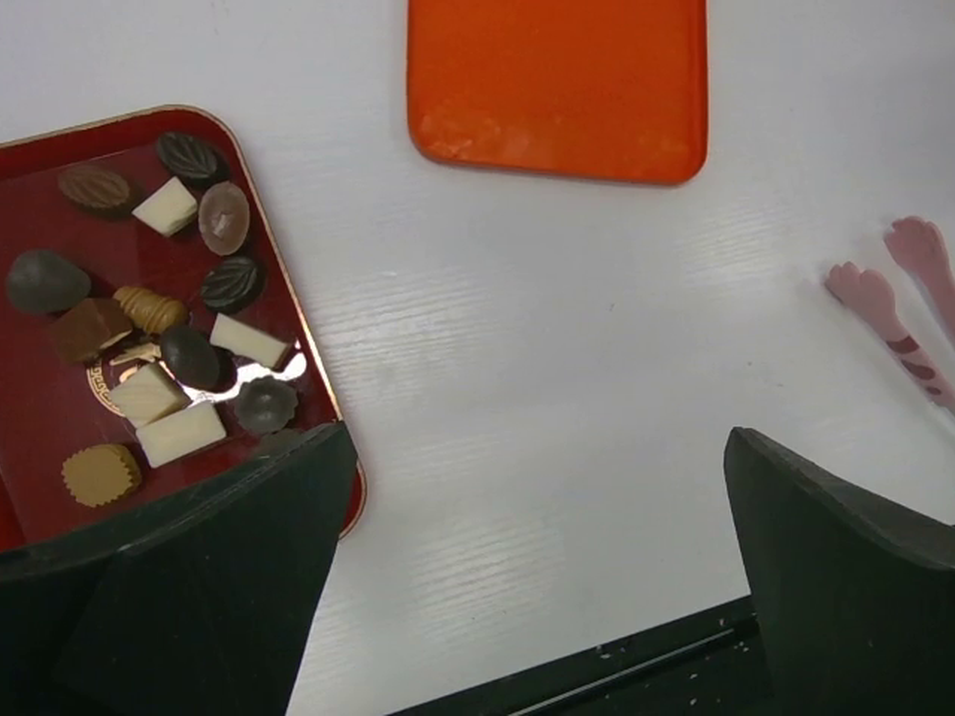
By how much should the gripper move forward to bring its tips level with the red tray at (18,406)? No need to be exact. Tell me briefly.
About 4 in.

Along the approach direction, how far is the chocolate at (48,284) past the fingertips? No need to be exact. Tell me briefly.
Looks like 5 in.

In order to align with the red tray at (18,406), should the arm translate left or right? Tell me briefly.
Left, as far as I can tell.

How far does the cropped orange compartment tray at (554,82) sit from the gripper fingertips? No need to be exact. Answer in a sentence.
It's 12 in.

how much left or right till im lined up with the chocolate at (48,284)
No need to be exact. Tell me briefly.
From here, 9 in left.

